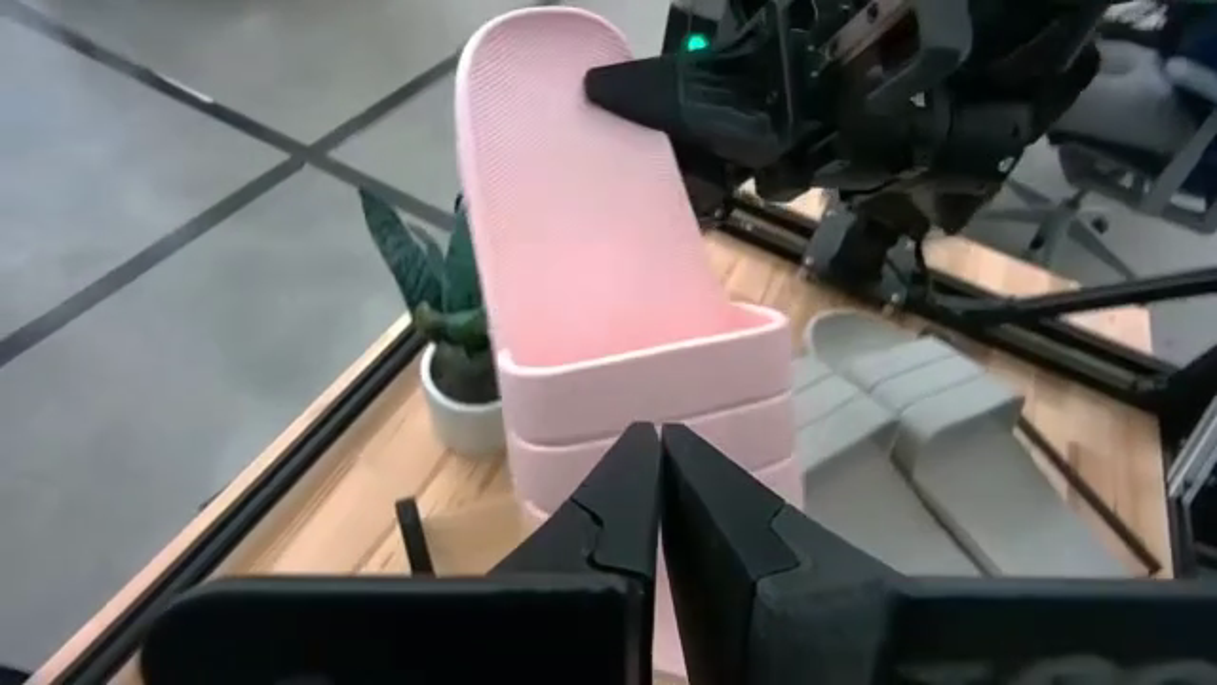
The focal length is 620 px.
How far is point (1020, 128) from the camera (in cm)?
24.5
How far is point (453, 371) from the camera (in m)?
0.513
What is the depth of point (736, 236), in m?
0.778
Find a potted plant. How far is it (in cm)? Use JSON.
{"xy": [432, 274], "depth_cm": 46.5}
